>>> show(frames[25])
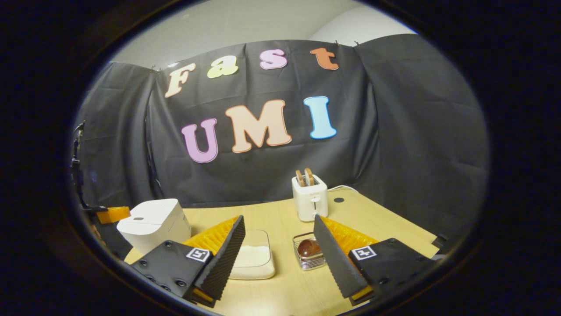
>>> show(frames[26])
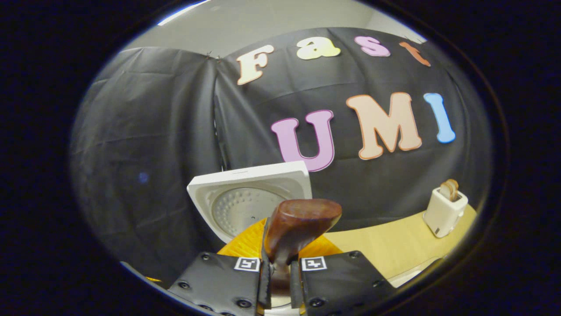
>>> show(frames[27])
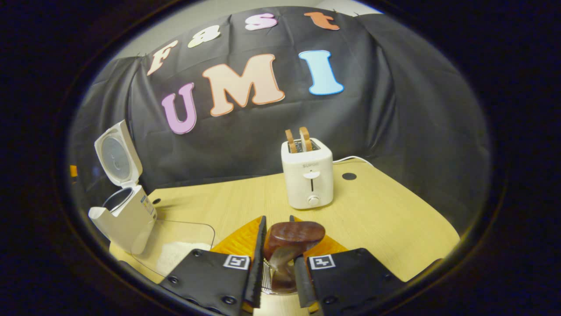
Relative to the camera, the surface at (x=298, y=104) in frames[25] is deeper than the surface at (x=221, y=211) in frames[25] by 12.6cm.
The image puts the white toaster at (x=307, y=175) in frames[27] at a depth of 30.9cm.
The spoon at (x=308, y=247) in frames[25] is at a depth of 28.5cm.
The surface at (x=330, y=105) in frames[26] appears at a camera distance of 53.5cm.
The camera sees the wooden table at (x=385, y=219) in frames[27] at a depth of 24.6cm.
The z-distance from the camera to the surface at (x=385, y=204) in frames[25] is 81.5cm.
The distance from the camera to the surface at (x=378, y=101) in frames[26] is 46.0cm.
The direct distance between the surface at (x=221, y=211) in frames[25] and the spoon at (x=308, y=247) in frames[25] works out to 57.2cm.
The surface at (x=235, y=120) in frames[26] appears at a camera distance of 68.5cm.
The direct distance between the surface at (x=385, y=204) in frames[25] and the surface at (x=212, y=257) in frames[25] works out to 118.0cm.
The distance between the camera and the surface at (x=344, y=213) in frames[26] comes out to 59.3cm.
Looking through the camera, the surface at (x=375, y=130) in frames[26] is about 48.7cm away.
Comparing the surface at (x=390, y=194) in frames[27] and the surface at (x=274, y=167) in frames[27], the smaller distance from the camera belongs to the surface at (x=390, y=194) in frames[27].
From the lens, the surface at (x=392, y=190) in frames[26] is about 49.2cm away.
